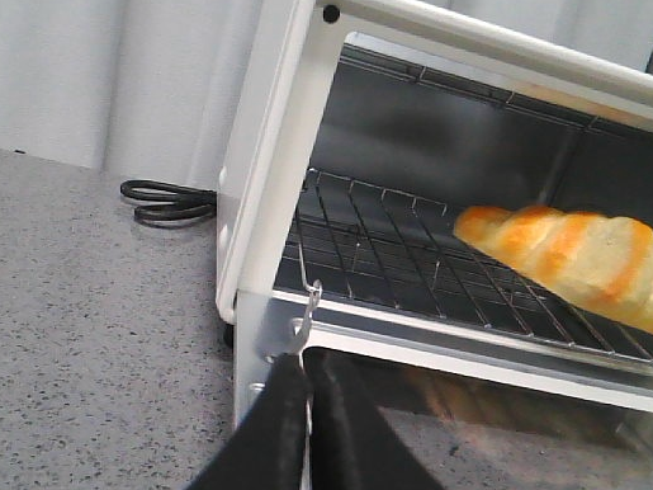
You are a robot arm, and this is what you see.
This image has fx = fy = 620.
- deeper object, point (621, 414) vs point (166, 103): Point (166, 103).
- which nearer point (279, 69) vs point (559, 128): Point (279, 69).
- closer one (point (225, 46), point (472, 433)): Point (472, 433).
